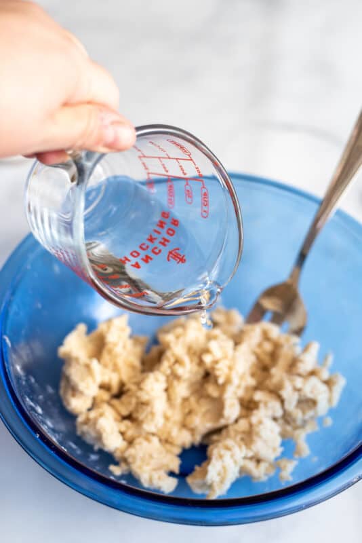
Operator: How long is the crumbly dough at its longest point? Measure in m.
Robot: 0.138
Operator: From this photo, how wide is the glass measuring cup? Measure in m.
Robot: 0.086
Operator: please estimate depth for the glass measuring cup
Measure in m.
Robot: 0.431
